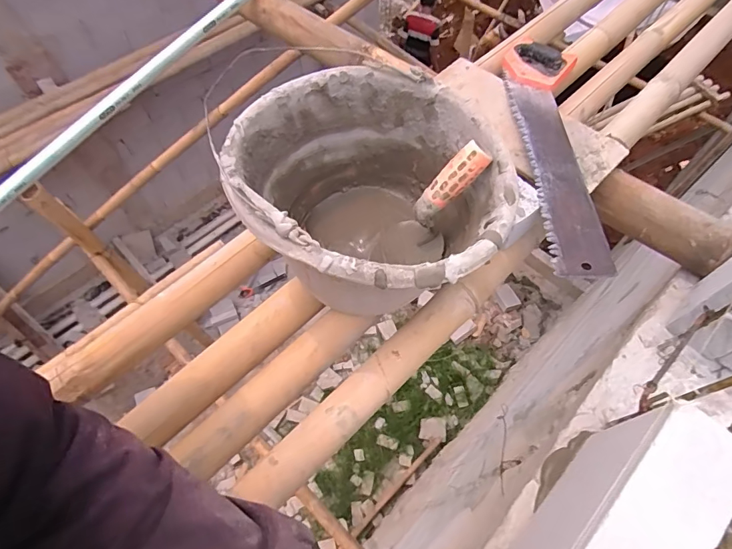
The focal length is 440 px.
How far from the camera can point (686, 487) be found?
371 millimetres

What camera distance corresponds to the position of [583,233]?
0.518 m

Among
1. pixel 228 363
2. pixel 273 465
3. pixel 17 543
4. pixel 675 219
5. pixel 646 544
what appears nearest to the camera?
pixel 17 543

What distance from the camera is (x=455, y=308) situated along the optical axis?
1.813 feet

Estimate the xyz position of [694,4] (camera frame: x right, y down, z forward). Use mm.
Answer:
(636, -522, 843)

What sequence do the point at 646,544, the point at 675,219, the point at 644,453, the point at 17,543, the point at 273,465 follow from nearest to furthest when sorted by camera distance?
1. the point at 17,543
2. the point at 646,544
3. the point at 644,453
4. the point at 273,465
5. the point at 675,219

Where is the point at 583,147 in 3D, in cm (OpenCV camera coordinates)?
(32.8, -19.1, 65.9)

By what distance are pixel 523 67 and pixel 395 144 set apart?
35.6cm

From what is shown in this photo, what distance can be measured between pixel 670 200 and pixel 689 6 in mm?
466

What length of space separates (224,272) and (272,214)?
0.263 metres

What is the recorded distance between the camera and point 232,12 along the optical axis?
1.034 meters

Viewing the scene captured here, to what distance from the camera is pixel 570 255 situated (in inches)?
19.90

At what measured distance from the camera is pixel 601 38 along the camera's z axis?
0.827m

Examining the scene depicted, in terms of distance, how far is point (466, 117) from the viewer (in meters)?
0.466

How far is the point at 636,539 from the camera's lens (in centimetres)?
35.3

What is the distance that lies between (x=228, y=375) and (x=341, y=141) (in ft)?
1.055

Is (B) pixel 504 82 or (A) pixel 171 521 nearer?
(A) pixel 171 521

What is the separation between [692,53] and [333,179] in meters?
0.699

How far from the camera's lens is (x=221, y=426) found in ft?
1.598

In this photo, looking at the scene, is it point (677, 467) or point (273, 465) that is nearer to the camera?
point (677, 467)

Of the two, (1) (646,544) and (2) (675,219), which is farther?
(2) (675,219)

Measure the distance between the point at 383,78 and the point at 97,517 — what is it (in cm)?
45.7

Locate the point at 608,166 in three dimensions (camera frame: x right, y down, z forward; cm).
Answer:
(35.6, -15.8, 63.9)
